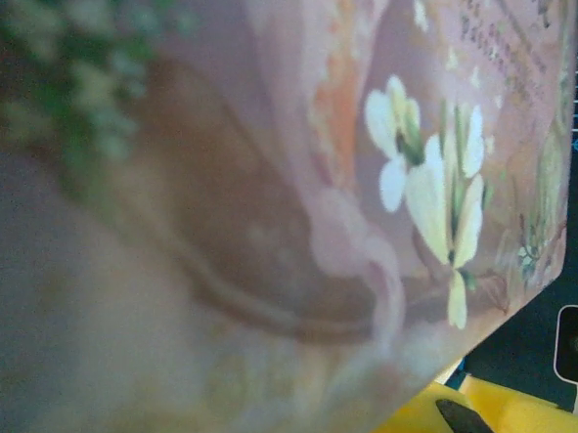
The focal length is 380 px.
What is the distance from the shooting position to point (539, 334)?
1.787 feet

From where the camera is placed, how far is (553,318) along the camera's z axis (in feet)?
1.749

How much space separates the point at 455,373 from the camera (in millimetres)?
586

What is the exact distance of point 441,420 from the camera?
2.23 inches

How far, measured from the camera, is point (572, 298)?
517mm

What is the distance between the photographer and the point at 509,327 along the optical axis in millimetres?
570
